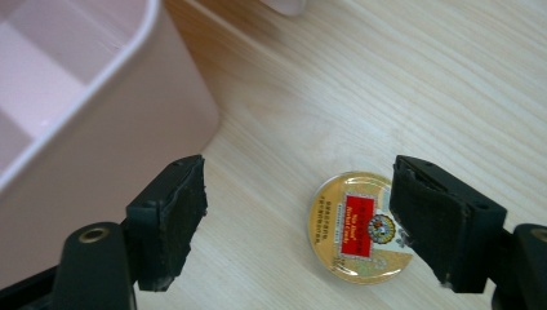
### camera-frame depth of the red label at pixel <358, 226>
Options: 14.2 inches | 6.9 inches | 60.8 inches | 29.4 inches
6.9 inches

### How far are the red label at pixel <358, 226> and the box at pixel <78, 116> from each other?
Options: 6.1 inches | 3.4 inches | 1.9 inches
6.1 inches

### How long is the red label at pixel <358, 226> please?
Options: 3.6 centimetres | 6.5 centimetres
3.6 centimetres

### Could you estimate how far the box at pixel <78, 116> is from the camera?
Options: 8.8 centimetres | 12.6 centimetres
8.8 centimetres

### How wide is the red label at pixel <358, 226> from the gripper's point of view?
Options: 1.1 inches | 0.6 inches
0.6 inches

